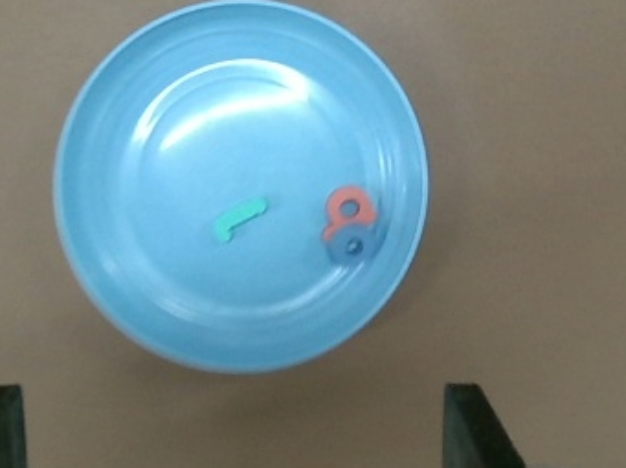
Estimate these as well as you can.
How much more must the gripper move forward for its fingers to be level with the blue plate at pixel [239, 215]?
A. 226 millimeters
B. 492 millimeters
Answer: A. 226 millimeters
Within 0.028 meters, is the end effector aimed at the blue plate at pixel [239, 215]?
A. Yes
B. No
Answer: A. Yes
